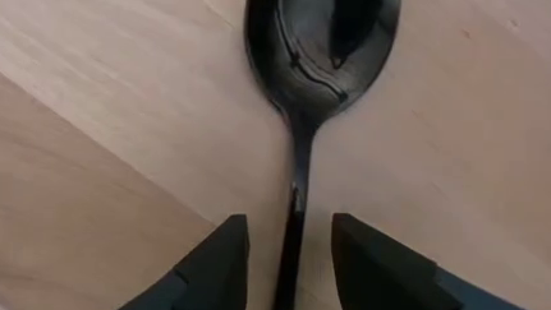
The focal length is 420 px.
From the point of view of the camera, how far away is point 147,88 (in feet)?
0.36

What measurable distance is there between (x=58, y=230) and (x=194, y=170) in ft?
0.12

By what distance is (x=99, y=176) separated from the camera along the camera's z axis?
10.5 cm

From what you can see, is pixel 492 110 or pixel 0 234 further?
pixel 492 110

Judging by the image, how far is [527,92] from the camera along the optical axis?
0.419 feet

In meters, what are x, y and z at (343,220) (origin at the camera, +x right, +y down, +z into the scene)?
(0.017, 0.017, 0.105)

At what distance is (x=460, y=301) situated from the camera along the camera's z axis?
6.4cm

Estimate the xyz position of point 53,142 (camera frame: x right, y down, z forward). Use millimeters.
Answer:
(-57, -3, 104)

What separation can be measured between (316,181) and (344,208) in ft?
0.04

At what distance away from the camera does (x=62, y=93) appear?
0.344 ft

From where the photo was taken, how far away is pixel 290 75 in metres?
0.11

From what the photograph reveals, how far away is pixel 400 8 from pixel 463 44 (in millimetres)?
22

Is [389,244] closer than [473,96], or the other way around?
[389,244]

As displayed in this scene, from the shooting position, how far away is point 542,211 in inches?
4.92

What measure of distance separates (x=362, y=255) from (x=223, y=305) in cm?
3.4

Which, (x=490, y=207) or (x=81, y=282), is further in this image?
(x=490, y=207)

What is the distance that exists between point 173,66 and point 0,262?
6.6 cm

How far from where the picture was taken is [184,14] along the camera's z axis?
0.367ft

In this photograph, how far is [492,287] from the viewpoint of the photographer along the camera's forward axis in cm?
12.1

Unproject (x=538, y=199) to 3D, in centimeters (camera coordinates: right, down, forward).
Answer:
(7.9, 1.3, 12.5)
